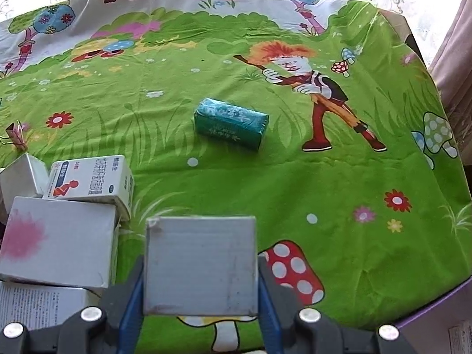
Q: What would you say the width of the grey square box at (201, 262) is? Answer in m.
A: 0.043 meters
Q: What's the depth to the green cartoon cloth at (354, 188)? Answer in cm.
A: 24.0 centimeters
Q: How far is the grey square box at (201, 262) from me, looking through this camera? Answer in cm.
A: 10.1 centimeters
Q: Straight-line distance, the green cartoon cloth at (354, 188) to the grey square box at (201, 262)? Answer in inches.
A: 8.1 inches
